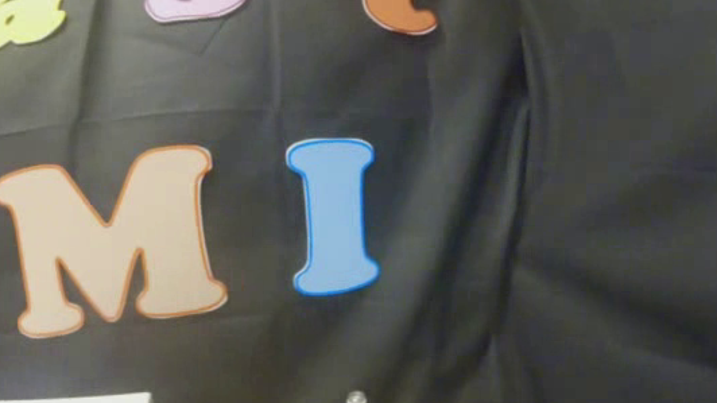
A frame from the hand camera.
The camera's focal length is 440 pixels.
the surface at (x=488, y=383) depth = 86 cm.
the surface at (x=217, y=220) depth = 67 cm.
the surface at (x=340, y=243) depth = 75 cm.
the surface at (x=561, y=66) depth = 80 cm.
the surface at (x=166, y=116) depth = 64 cm.
